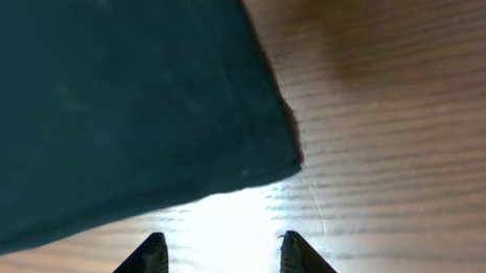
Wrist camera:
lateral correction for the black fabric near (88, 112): left
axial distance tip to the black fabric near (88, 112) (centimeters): 8.2
